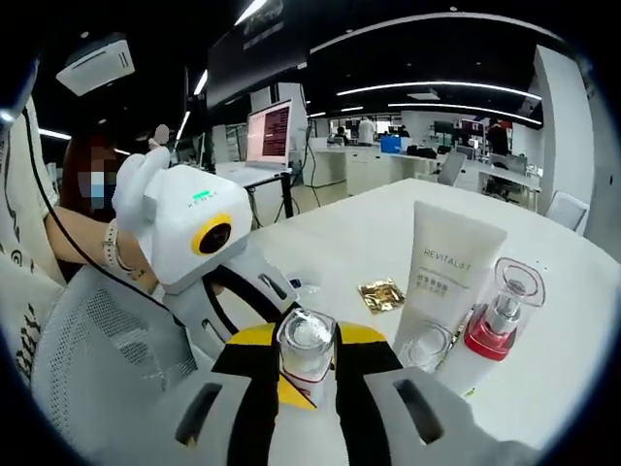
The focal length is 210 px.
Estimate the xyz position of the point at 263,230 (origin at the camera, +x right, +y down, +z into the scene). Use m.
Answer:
(-0.121, -0.008, 0.556)

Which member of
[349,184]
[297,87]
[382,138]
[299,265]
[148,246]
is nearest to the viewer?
[148,246]

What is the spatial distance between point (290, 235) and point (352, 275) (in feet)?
0.705

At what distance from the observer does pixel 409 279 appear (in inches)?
4.86

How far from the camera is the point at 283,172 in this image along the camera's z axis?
616 mm

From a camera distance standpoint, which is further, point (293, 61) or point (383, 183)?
point (383, 183)

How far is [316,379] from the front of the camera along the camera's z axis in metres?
0.106

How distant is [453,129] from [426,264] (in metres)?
5.473

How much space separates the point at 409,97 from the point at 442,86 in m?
1.085

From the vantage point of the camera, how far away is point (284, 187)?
0.828 metres

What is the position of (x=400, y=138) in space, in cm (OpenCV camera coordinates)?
(126.3, -129.5, 237.5)

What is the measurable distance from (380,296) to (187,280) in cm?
26.8

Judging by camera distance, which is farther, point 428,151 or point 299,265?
point 428,151

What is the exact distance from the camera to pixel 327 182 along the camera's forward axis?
3.813 metres

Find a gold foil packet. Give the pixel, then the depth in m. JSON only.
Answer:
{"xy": [382, 294], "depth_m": 0.294}

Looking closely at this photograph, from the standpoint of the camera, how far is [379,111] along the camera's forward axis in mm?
4627

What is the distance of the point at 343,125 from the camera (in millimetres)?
4671

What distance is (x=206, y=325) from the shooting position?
0.115 meters
